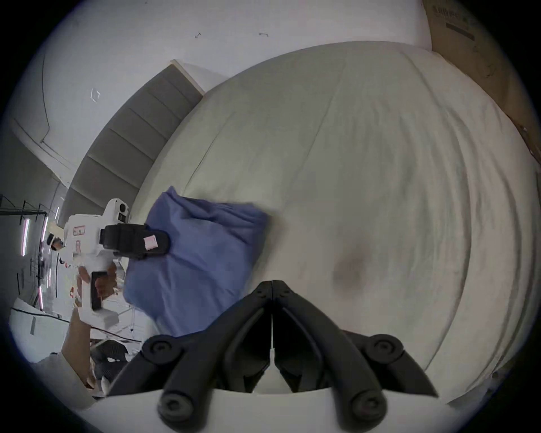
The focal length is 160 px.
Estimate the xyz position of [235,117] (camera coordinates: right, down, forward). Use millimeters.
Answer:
(-94, -267, 374)

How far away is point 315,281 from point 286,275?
0.033 m

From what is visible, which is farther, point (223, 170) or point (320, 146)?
point (223, 170)

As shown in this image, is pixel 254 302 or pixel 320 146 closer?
pixel 254 302

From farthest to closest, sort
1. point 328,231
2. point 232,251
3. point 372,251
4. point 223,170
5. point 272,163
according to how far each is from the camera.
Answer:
1. point 223,170
2. point 272,163
3. point 232,251
4. point 328,231
5. point 372,251

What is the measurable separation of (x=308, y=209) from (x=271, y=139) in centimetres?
15.8

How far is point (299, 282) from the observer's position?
156mm

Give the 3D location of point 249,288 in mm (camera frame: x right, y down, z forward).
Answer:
(-25, 86, 181)

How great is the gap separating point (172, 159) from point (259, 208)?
48.7 cm

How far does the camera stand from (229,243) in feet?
0.622

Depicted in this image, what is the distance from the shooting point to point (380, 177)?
15.4 cm

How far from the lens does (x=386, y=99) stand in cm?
18.6

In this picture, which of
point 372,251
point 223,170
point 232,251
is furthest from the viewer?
point 223,170

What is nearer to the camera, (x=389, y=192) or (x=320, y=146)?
(x=389, y=192)

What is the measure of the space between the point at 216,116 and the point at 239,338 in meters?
0.585

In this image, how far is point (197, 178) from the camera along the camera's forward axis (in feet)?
1.088

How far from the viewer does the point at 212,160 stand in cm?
33.0

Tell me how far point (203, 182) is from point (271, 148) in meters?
0.159

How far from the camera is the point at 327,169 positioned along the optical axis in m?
0.191

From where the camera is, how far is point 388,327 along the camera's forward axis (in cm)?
9.8

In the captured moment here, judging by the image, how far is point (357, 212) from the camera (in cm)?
15.5

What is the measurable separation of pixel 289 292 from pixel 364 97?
33.8cm

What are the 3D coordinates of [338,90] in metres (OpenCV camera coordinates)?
(0.142, -0.262, 0.245)
